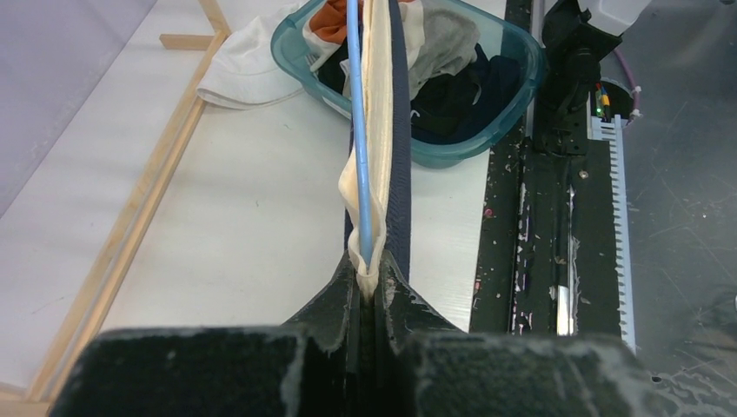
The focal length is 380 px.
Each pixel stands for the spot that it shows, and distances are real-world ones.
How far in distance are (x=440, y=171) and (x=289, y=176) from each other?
215mm

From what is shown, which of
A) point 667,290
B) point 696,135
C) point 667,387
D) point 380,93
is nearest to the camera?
point 380,93

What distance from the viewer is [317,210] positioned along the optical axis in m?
0.52

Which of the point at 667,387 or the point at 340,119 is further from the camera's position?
the point at 340,119

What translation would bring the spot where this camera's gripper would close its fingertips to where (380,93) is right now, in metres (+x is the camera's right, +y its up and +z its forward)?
(0.005, 0.073, 0.026)

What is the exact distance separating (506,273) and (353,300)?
41.2 cm

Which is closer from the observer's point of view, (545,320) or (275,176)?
(545,320)

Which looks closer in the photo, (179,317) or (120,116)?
(179,317)

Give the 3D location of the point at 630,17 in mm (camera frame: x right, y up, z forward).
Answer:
(276, 207, 400)

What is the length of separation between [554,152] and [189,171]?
529 millimetres

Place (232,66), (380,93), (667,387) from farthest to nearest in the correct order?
(232,66) > (667,387) > (380,93)

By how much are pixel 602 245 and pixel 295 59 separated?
493mm

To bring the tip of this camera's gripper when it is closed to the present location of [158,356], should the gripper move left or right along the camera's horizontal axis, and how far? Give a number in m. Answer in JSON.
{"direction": "left", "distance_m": 0.017}

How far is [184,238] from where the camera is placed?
517 millimetres

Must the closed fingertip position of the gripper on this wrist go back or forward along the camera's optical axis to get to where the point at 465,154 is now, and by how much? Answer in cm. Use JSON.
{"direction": "forward", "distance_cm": 29.2}

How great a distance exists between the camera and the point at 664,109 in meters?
0.53

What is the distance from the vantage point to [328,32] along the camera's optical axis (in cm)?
54.5

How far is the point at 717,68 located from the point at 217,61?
76.4 cm

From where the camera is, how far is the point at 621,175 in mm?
491

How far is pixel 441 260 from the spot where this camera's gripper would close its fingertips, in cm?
33.3

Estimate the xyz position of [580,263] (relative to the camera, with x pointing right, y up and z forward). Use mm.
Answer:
(245, -64, 444)

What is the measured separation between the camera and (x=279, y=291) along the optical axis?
0.47 meters

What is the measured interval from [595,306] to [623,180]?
0.587 ft

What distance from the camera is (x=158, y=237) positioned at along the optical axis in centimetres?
52.2

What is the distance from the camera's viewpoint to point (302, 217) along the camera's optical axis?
51.3 cm

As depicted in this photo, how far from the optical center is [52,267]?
51.7 cm

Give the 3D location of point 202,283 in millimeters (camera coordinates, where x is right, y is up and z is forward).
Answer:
(-223, -96, 485)
